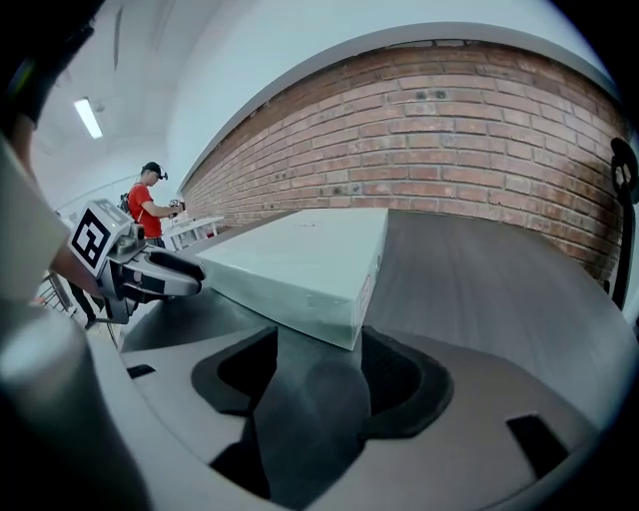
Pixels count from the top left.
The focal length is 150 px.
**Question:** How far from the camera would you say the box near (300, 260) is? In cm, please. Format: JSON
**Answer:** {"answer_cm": 13}

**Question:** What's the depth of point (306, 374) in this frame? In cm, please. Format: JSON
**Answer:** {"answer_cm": 10}

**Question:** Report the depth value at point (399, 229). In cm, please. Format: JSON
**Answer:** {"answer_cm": 36}

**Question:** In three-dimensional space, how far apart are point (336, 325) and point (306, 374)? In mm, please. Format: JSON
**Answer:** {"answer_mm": 48}

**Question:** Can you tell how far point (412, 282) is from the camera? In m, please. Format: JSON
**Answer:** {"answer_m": 0.18}

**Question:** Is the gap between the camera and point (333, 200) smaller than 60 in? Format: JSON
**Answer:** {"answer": true}

